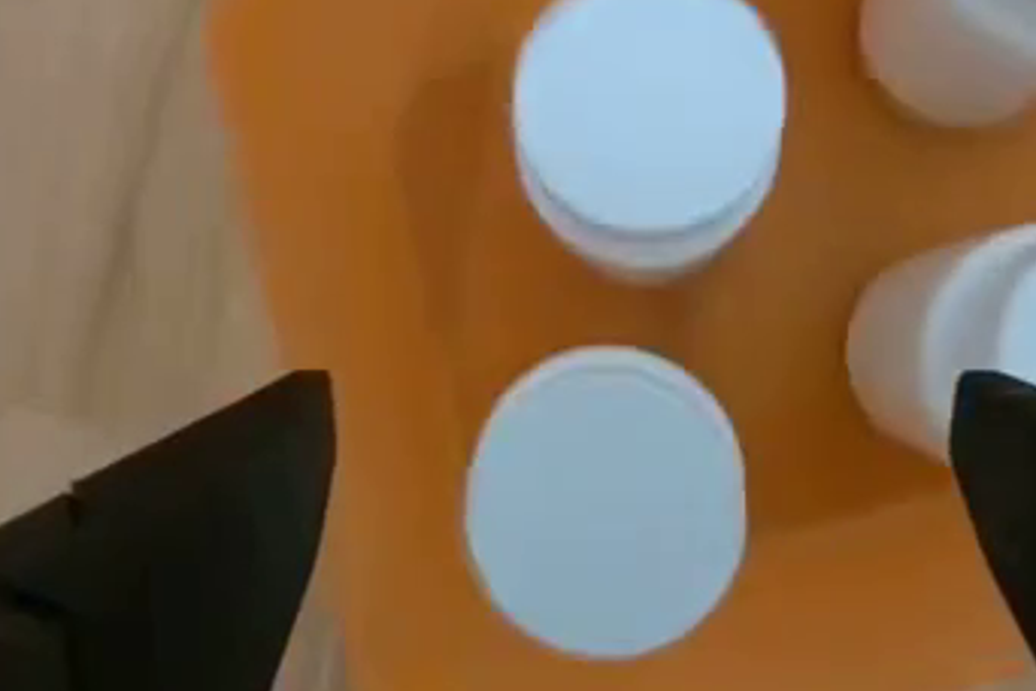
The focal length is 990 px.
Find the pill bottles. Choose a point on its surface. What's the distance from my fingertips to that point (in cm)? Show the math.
Where the fingertips would meet: at (638, 407), depth: about 10.9 cm
Pill bottles: at (649, 101), depth: about 12.3 cm
Ahead = object depth - fingertip depth = 12.3 - 10.9 = 1.4 cm
Right of the fingertips: about 0.3 cm
Down from the fingertips: about -3.6 cm
Straight-line distance = sqrt(ahead^2 + right^2 + down^2) = sqrt(1.4^2 + 0.3^2 + (-3.6)^2) = 3.9 cm
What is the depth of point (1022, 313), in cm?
10.9
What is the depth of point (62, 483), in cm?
19.2
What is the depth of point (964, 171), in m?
0.183
